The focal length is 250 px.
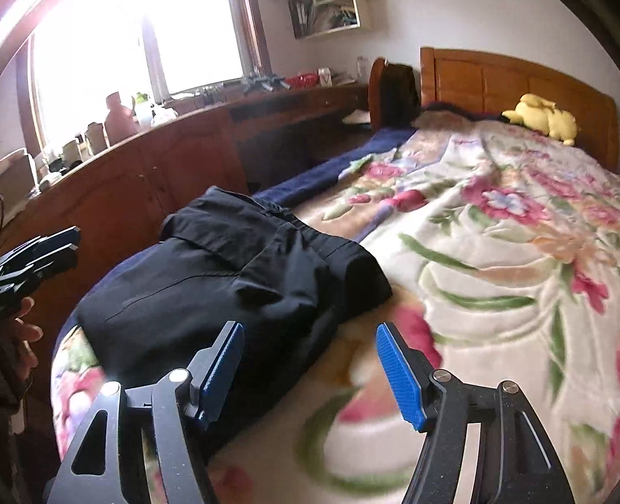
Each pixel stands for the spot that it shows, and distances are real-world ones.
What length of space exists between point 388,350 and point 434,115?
3.748 ft

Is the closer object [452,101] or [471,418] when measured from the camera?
[471,418]

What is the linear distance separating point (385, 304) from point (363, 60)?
5.633ft

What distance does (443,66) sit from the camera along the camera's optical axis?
39.58 inches

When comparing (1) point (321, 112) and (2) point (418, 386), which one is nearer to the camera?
(2) point (418, 386)

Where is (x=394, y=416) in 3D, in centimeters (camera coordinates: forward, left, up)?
(16.3, -6.5, -12.6)

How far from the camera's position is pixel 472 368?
17.5 cm

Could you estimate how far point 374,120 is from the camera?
80.5 centimetres

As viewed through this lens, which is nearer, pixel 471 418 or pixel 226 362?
pixel 471 418

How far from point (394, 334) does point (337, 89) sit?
56.91 inches

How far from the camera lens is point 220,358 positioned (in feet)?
0.285

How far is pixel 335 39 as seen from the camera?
134.5 centimetres

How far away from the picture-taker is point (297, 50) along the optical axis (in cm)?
140.1

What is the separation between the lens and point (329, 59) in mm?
1459

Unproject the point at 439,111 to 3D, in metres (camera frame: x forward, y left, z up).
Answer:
(0.959, -0.592, 0.645)

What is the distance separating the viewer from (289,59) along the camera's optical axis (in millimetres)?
1388

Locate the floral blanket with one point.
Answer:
[495, 237]
